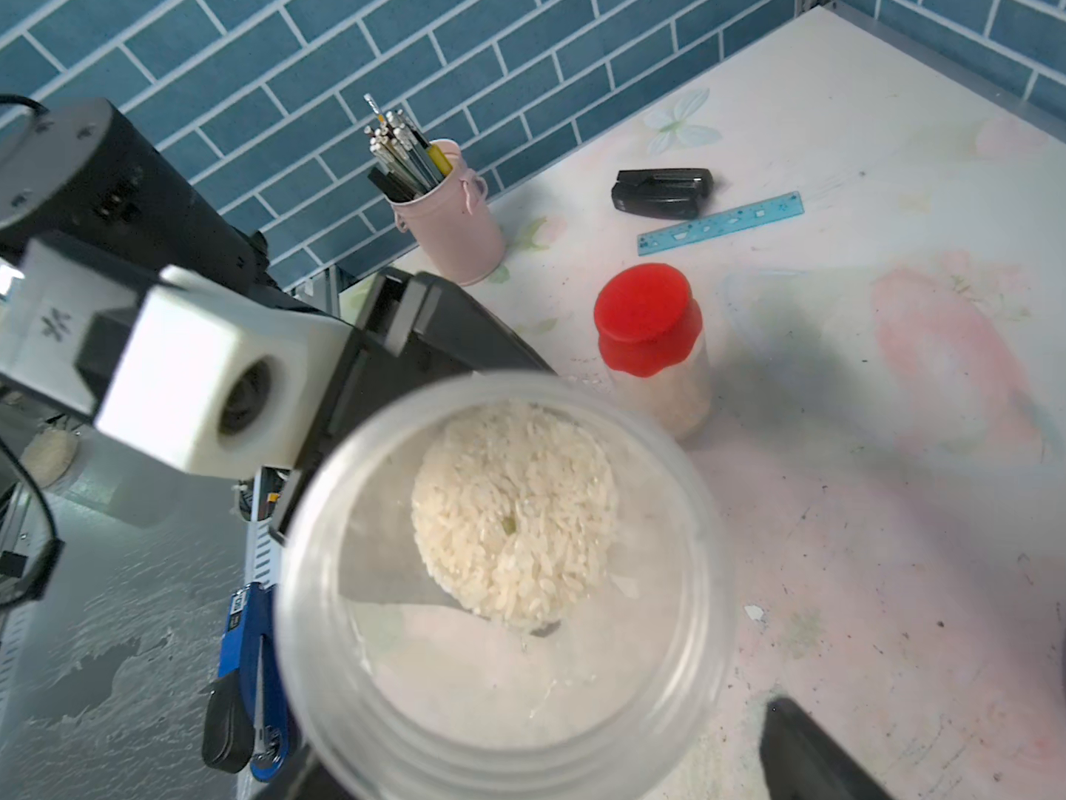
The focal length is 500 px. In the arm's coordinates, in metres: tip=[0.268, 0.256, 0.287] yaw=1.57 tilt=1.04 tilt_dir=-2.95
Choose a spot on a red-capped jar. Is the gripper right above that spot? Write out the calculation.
Red-capped jar: pixel (645, 306)
Where the gripper would land: (684, 752)
Gap right in the image ≈ 0.017 m (measured parallel to the ground, though from here the point appears left of the landing spot)
Gap up in the image ≈ 0.233 m
Image right, in the arm's axes = (cos(yaw), sin(yaw)) = (cos(1.57), sin(1.57)) = (0.001, 1.000)
Image up, in the arm's axes = (-sin(yaw), cos(yaw)) = (-1.000, 0.001)
Move = gap right · image right + gap up · image up = 0.017 · (0.001, 1.000) + 0.233 · (-1.000, 0.001) = (-0.233, 0.017) m
Goal = tip + move = (0.268, 0.256) + (-0.233, 0.017) = (0.035, 0.273) m
Length of the move = √((-0.233)² + 0.017²) = 0.234 m
Lined up (within 0.02 m)? 0.234 ≥ 0.02, so no
